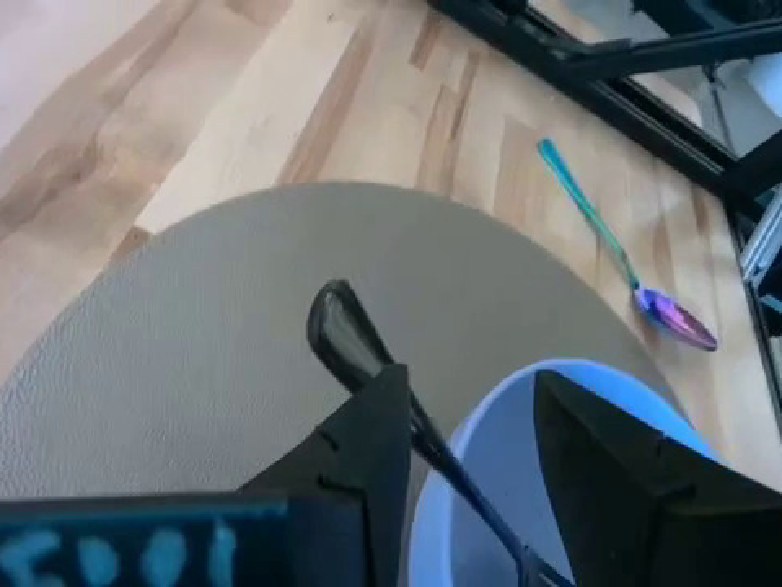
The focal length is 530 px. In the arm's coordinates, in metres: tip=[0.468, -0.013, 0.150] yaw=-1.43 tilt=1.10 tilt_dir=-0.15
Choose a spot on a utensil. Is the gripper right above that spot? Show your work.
Utensil: at (342, 333)
Going straight down, the gripper lands at: (283, 540)
Error right in the image ≈ -0.025 m (as if seen from straight overhead; perspective puts the point's pixel right of the landing spot)
Error up in the image ≈ 0.015 m
Image right, in the arm's axes = (cos(yaw), sin(yaw)) = (cos(-1.43), sin(-1.43)) = (0.140, -0.990)
Image up, in the arm's axes = (-sin(yaw), cos(yaw)) = (0.990, 0.140)
Move = error right · image right + error up · image up = -0.025 · (0.140, -0.990) + 0.015 · (0.990, 0.140) = (0.011, 0.027) m
Target = tip + move = (0.468, -0.013) + (0.011, 0.027) = (0.479, 0.014) m
Length of the move = √(0.011² + 0.027²) = 0.029 m
Lined up (within 0.02 m)? 0.029 ≥ 0.02, so no
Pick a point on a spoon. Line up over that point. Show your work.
Spoon: at (621, 260)
Going straight down, the gripper lands at: (283, 540)
Error right in the image ≈ 0.227 m
Error up in the image ≈ 0.233 m
Image right, in the arm's axes = (cos(yaw), sin(yaw)) = (cos(-1.43), sin(-1.43)) = (0.140, -0.990)
Image up, in the arm's axes = (-sin(yaw), cos(yaw)) = (0.990, 0.140)
Move = error right · image right + error up · image up = 0.227 · (0.140, -0.990) + 0.233 · (0.990, 0.140) = (0.262, -0.192) m
Target = tip + move = (0.468, -0.013) + (0.262, -0.192) = (0.730, -0.205) m
Length of the move = √(0.262² + (-0.192)²) = 0.325 m
Lined up before the move (within 0.02 m)? 0.325 ≥ 0.02, so no
